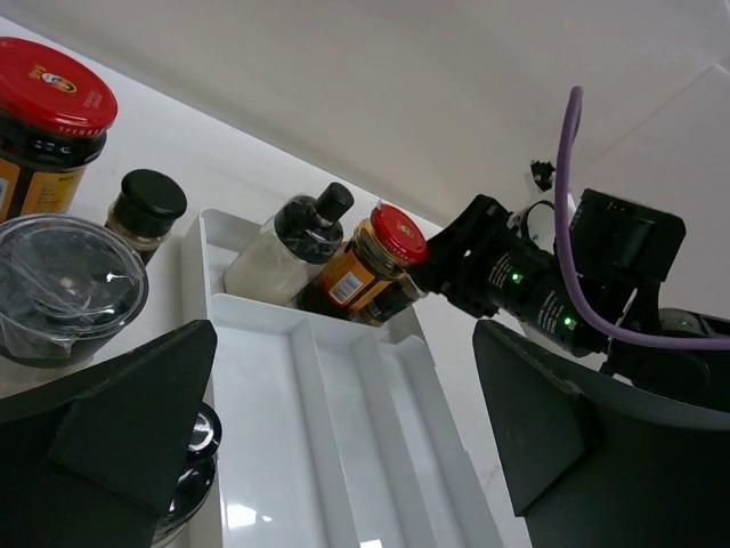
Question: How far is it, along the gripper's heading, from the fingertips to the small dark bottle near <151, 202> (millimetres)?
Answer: 127 millimetres.

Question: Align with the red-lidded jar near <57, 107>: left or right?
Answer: Left.

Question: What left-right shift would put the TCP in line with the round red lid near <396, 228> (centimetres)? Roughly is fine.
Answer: Right by 4 centimetres.

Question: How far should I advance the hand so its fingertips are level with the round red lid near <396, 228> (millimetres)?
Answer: 206 millimetres.

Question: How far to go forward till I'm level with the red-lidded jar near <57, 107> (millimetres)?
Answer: 131 millimetres.

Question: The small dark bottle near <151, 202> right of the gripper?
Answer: No.

